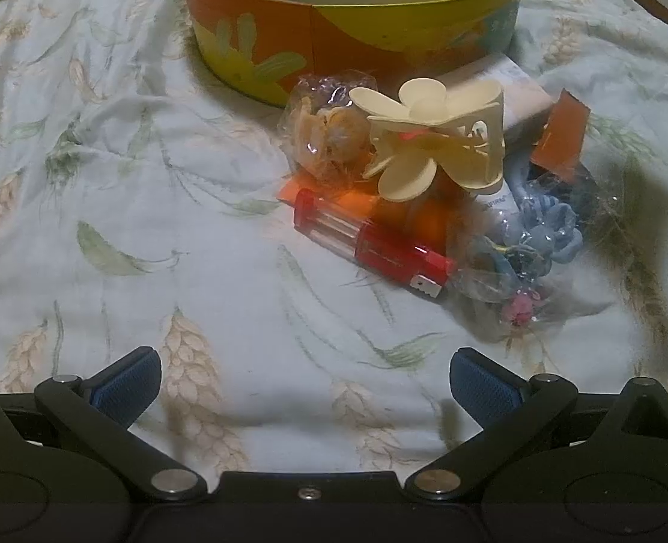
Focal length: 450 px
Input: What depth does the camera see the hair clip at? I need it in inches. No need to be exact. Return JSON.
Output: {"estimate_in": 7}
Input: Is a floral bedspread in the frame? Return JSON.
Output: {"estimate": true}
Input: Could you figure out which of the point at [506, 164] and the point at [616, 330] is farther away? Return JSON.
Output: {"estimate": "point at [506, 164]"}
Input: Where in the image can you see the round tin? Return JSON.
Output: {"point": [354, 32]}
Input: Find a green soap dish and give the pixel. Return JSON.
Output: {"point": null}
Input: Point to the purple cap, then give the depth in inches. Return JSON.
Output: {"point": null, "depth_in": null}
